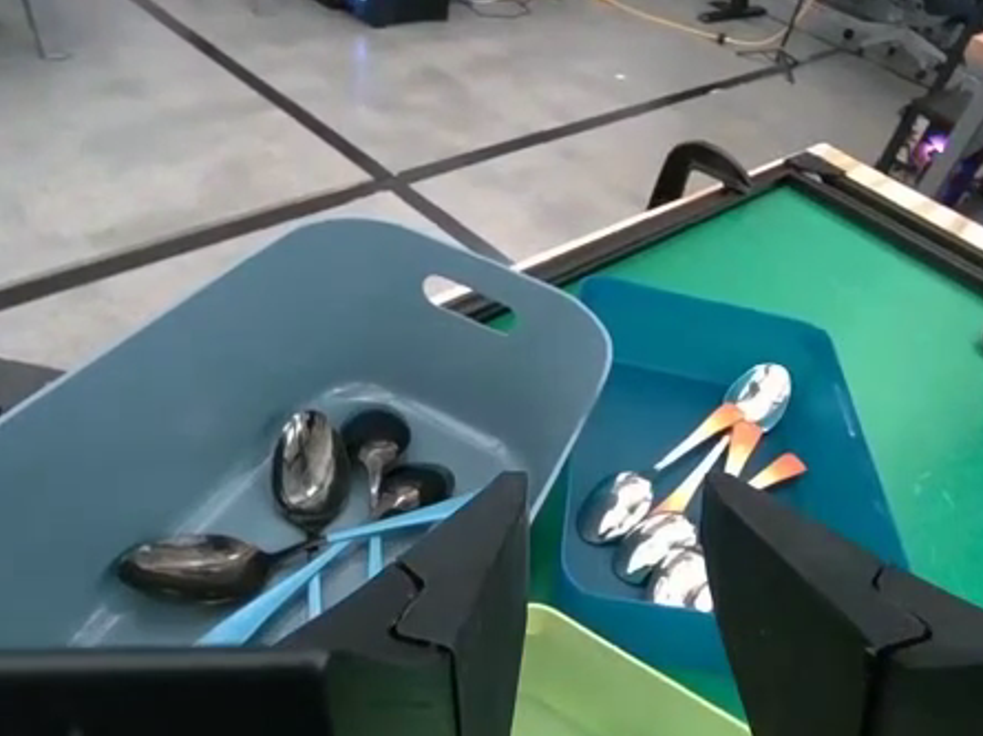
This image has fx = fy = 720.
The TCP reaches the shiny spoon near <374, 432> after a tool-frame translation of 4.5 inches left, 4.5 inches down and 11.1 inches forward.
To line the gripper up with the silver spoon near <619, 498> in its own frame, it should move 1.2 inches right and 6.3 inches down.
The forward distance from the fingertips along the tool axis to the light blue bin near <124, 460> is 7.2 inches.
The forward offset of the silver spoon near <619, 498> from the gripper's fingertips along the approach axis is 11.3 inches.
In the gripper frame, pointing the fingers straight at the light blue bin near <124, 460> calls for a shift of 7.8 inches left and 3.3 inches down.
